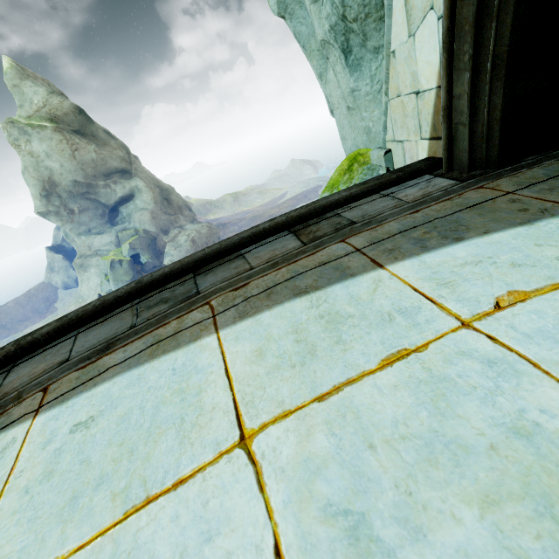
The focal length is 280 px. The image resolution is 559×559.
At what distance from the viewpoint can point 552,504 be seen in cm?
54

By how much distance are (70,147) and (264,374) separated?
144 feet

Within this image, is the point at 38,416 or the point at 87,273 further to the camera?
the point at 87,273

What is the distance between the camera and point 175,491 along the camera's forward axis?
81 centimetres

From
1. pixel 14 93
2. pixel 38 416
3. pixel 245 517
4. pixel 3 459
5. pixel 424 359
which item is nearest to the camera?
pixel 245 517

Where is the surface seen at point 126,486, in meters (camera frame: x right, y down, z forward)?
(-0.48, 0.65, 0.88)

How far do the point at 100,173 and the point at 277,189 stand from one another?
45202 mm

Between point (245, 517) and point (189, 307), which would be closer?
point (245, 517)

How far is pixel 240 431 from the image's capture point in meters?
0.91

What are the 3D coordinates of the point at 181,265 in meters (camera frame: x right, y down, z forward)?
(-0.85, -0.12, 2.41)

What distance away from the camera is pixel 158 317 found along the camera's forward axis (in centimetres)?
187

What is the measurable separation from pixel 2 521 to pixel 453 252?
2.04 m

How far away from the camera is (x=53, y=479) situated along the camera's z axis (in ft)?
3.30

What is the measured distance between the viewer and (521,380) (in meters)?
0.75

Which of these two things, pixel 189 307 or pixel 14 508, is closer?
pixel 14 508

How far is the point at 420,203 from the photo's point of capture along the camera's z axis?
201 cm

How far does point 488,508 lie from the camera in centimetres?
56

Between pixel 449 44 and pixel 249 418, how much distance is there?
2598mm

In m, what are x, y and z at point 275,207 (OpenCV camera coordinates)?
(-0.78, -14.21, 55.12)

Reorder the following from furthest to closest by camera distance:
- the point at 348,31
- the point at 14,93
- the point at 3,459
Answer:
1. the point at 14,93
2. the point at 348,31
3. the point at 3,459

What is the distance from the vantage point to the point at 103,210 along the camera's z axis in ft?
119

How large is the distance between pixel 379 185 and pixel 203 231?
35499mm

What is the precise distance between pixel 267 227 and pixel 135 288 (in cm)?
122
